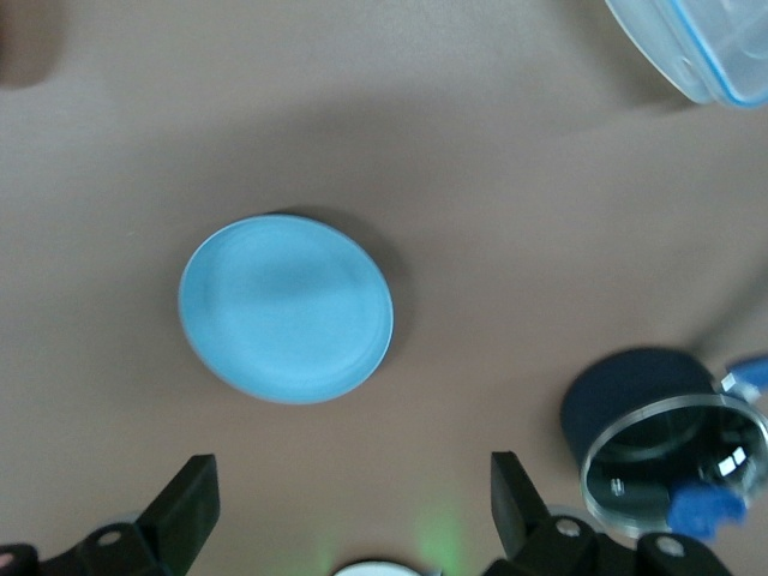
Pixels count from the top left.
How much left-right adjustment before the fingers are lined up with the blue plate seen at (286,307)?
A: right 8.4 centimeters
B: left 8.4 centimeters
B
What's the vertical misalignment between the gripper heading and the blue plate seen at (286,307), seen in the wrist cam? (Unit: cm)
Up 0.9 centimeters
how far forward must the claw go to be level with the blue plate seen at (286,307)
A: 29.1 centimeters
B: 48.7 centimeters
A
